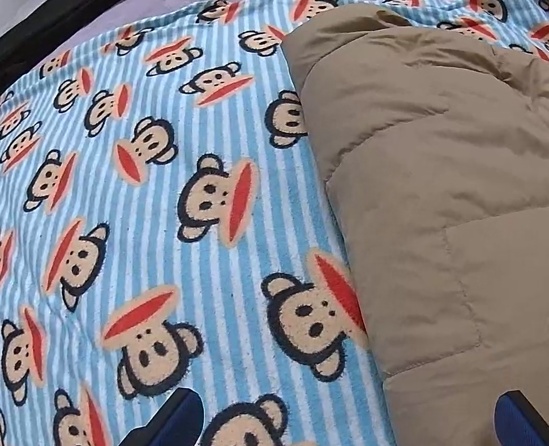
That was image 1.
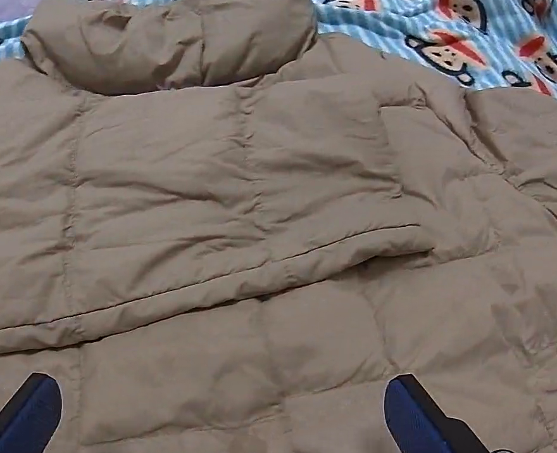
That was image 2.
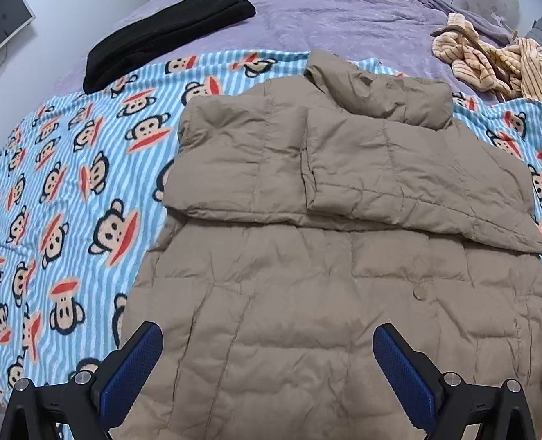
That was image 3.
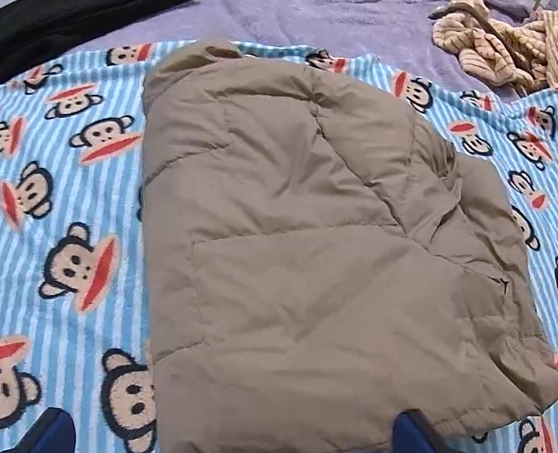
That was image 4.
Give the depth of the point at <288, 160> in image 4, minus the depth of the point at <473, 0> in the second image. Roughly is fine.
-13cm
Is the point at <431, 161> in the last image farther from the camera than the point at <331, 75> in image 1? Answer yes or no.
yes
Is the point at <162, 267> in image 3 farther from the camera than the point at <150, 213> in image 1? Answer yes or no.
no
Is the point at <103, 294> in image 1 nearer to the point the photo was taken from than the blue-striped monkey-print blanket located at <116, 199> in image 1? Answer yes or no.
yes
